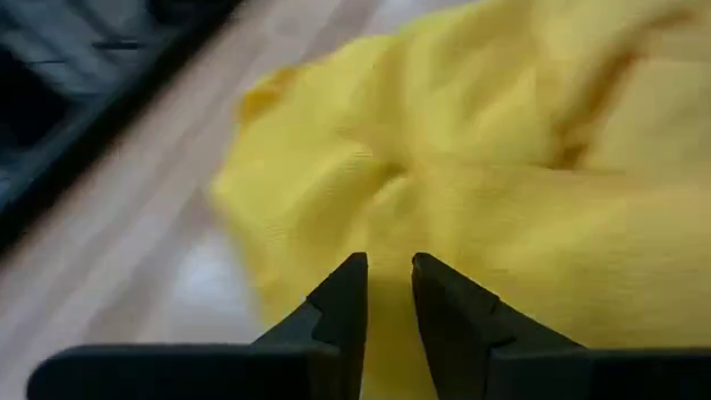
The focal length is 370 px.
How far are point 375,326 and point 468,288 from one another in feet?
0.097

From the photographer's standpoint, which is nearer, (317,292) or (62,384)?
(62,384)

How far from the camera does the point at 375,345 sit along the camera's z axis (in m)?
0.095

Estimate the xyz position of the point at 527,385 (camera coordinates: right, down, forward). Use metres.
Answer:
(0.022, 0.024, 0.047)

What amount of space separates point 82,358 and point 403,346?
0.249 ft

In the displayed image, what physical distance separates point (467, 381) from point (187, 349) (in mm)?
51

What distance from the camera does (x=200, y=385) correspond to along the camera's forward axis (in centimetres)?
3.6

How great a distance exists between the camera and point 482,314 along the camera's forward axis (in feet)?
0.219

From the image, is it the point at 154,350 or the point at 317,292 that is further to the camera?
the point at 317,292

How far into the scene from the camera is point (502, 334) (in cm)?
6.0

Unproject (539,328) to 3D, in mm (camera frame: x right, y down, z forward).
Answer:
(32, 22, 62)

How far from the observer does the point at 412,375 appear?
0.093 metres

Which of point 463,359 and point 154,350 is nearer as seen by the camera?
point 154,350

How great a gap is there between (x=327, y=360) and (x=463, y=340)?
3.5 cm

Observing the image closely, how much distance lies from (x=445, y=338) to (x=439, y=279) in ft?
0.043

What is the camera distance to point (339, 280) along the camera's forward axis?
84 mm

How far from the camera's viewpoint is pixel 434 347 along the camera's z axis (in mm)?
83

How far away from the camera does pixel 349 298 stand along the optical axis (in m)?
0.075

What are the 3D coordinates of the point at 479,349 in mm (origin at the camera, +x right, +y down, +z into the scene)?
(21, 25, 60)

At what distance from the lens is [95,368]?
3.5 centimetres

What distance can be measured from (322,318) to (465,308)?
2.7 cm
